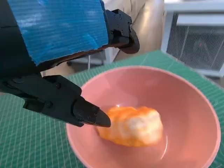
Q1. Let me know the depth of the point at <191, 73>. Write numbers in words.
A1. four hundred one millimetres

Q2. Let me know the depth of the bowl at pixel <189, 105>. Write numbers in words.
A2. two hundred twenty millimetres

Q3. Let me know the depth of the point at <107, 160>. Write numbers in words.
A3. one hundred eighty-five millimetres

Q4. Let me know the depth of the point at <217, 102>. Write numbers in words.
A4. three hundred nine millimetres

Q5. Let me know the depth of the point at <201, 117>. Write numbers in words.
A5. one hundred ninety-six millimetres

